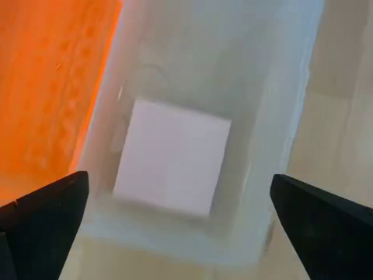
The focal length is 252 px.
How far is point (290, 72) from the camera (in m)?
0.203
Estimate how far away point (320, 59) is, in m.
0.204
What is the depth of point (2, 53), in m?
0.198
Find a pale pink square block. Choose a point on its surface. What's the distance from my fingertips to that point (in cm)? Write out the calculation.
Where the fingertips would meet: at (181, 186), depth ≈ 11.0 cm
Pale pink square block: at (173, 156), depth ≈ 19.9 cm
Forward = object depth - fingertip depth = 19.9 - 11.0 = 8.9 cm
Right of the fingertips ≈ 0.3 cm
Down from the fingertips ≈ -0.8 cm
Straight-line distance = sqrt(forward^2 + right^2 + down^2) = sqrt(8.9^2 + 0.3^2 + (-0.8)^2) = 8.9 cm
